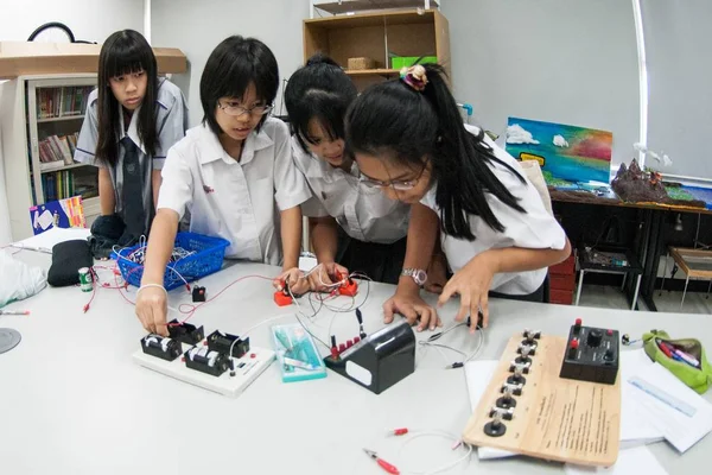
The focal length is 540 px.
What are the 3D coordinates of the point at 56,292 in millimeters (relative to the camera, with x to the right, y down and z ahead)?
(-857, 158, 1537)

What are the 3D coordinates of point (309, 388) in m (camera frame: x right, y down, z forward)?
(-0.09, 0.30, 1.06)

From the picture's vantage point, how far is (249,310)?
1405mm

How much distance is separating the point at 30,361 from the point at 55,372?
0.09m

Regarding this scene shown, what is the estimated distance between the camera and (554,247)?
1.23 metres

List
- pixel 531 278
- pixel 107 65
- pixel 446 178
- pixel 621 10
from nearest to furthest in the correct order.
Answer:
1. pixel 446 178
2. pixel 531 278
3. pixel 107 65
4. pixel 621 10

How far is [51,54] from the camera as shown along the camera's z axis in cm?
303

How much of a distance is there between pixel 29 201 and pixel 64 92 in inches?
28.9

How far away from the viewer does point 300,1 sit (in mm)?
3791

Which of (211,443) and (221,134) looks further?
(221,134)

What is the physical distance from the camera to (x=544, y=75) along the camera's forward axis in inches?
136

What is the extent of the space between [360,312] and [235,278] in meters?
0.50

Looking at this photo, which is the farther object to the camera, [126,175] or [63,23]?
[63,23]

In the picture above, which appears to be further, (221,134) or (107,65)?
(107,65)

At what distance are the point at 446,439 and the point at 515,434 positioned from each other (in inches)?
4.5

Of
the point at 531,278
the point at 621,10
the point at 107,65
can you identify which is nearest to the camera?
the point at 531,278

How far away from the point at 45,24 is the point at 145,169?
2.07 metres

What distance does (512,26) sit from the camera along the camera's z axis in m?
3.43

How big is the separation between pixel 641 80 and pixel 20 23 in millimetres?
3832

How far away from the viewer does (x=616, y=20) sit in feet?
10.7

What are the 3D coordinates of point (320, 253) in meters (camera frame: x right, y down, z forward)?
(-0.11, 0.05, 1.72)

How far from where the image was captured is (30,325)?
134 centimetres

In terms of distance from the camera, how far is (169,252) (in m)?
1.45
